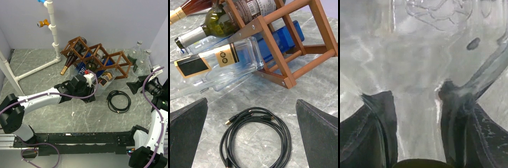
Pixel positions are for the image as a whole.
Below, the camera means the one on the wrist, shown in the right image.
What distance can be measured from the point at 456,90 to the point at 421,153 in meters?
0.024

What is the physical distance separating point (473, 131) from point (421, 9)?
40mm

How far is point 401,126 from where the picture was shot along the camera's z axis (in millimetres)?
111

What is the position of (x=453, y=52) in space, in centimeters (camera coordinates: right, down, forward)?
(1.0, -1.0, 10.7)

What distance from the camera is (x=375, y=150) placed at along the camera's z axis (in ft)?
0.346

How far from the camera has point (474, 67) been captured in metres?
0.111

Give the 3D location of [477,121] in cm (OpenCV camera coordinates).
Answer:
(1.7, 1.2, 10.6)

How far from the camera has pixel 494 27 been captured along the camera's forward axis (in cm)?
11.0

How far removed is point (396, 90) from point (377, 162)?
0.024 meters

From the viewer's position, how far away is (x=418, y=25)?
0.335 feet

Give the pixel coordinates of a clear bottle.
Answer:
(401, 13)

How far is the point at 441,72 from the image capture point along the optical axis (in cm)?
10.9

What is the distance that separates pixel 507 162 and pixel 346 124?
0.053m

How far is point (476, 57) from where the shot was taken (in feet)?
0.362

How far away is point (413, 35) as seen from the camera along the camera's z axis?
0.339 ft
